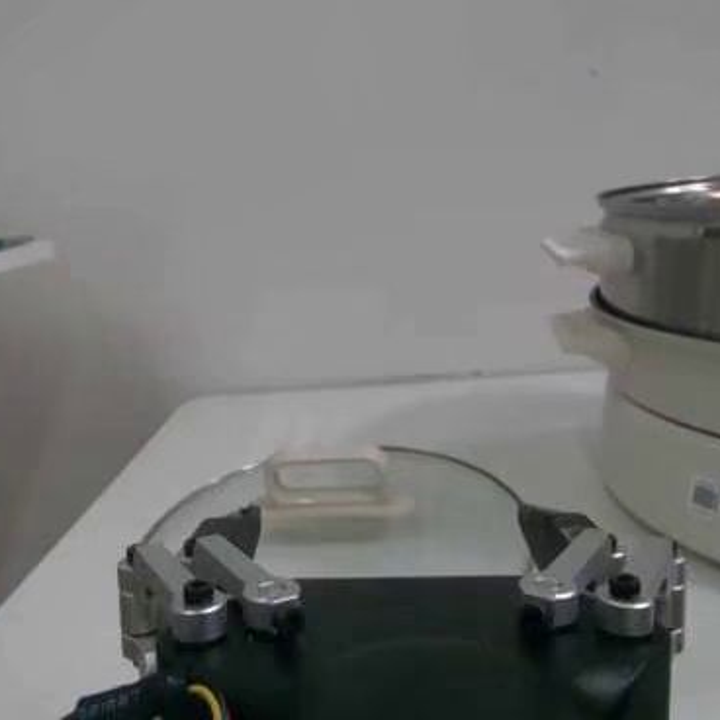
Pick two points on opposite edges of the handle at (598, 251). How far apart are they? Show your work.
Physical size ≈ 5.4 cm
Endpoints: (546, 251), (632, 251)
Size in the image = 632 − 546 = 86 px
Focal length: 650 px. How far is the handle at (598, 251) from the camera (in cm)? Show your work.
Distance = focal length × physical size ÷ size in the image = 650 × 5.4 ÷ 86 = 40.8 cm
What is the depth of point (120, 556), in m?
0.474
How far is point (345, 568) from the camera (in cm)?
43.0
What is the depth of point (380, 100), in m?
0.697
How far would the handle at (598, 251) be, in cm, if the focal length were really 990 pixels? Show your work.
Distance = focal length × physical size ÷ size in the image = 990 × 5.4 ÷ 86 = 62.2 cm
